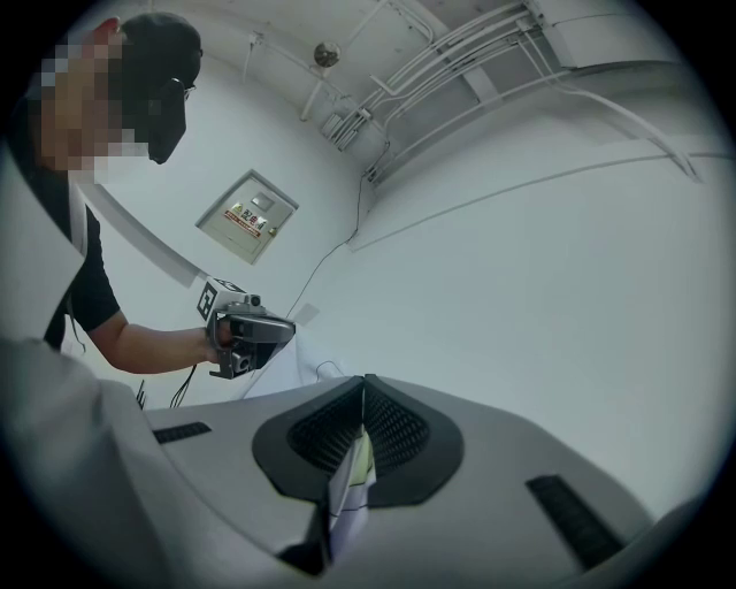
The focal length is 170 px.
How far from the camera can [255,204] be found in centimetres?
101.0

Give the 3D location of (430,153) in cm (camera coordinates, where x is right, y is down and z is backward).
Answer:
(49.7, -111.6, -112.8)

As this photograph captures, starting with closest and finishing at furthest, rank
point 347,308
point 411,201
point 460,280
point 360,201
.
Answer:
point 460,280 → point 347,308 → point 411,201 → point 360,201

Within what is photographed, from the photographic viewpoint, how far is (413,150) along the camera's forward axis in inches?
47.55

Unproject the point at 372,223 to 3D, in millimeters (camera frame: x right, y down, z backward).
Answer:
(27, -534, -1285)

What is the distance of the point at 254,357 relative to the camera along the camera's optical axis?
0.711ft

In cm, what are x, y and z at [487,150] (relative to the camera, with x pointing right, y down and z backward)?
(63.8, -77.0, -66.8)

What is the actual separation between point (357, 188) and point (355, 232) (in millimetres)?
482

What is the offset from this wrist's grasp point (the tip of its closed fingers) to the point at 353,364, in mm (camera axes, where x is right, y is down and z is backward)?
(-47, 205, -496)

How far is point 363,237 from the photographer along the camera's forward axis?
1.241m

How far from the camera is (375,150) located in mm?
1346

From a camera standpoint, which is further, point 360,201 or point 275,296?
point 360,201

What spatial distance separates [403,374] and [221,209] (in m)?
1.376

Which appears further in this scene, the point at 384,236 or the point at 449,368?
the point at 384,236

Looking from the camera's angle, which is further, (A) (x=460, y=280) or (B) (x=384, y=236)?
(B) (x=384, y=236)

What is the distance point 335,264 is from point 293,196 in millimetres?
616

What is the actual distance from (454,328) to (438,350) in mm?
67

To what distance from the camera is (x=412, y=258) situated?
0.690 metres

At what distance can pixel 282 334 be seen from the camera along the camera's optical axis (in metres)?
0.194

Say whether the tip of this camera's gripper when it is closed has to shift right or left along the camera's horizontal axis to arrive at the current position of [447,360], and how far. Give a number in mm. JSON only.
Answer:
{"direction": "right", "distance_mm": 191}

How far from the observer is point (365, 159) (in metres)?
1.459

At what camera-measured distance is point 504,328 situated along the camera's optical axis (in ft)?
1.014

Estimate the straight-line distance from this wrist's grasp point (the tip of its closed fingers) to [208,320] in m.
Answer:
0.248

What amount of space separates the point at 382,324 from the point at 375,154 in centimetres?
161.9

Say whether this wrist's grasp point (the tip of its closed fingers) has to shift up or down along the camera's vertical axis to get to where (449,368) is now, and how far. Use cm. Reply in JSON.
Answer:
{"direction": "down", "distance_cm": 11.9}

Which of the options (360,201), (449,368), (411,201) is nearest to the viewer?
(449,368)

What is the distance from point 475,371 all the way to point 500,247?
0.335m
